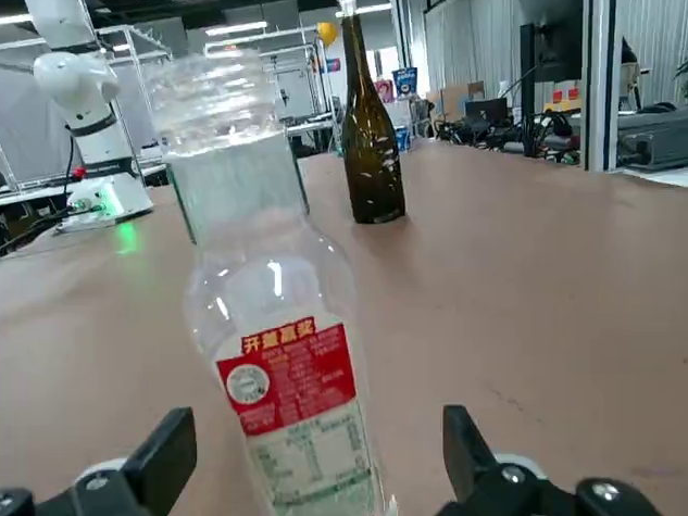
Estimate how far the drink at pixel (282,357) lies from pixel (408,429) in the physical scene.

0.146 m

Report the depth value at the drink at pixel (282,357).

0.127 m

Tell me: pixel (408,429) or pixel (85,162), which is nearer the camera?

pixel (408,429)

